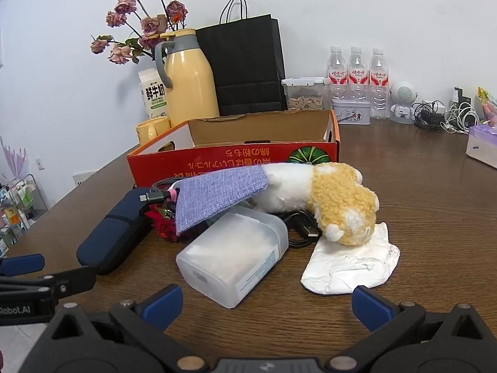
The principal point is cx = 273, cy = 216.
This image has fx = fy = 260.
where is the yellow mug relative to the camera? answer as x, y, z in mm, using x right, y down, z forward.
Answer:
[-303, -240, 575]
